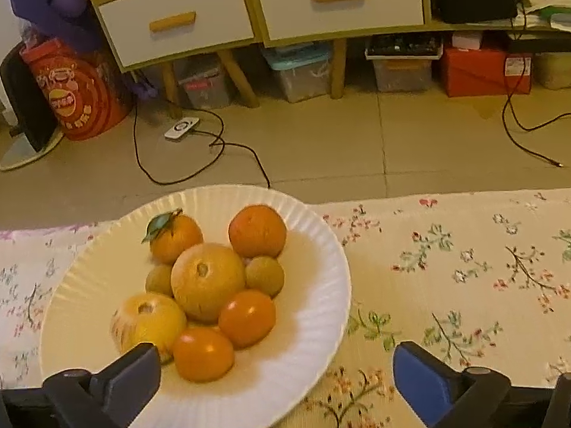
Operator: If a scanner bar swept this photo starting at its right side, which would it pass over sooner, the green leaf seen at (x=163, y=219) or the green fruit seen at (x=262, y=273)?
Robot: the green fruit
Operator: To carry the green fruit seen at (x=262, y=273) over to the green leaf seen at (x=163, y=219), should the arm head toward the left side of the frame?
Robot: yes
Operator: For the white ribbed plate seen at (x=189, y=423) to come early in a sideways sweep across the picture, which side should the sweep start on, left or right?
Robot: left
